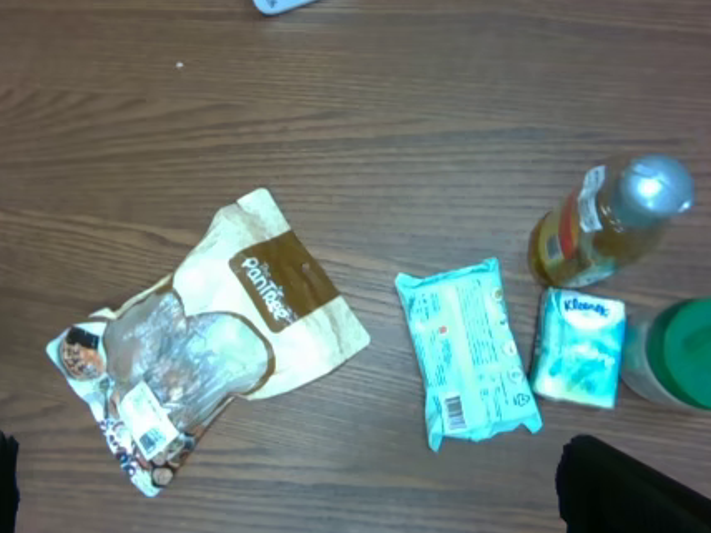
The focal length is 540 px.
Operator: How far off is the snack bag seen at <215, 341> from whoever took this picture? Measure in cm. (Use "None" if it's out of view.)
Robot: 40.7
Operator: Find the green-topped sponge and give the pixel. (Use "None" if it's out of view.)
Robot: None
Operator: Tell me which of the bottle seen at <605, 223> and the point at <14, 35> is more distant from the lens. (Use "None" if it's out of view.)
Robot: point at <14, 35>
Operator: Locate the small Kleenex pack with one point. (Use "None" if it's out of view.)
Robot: <580, 349>
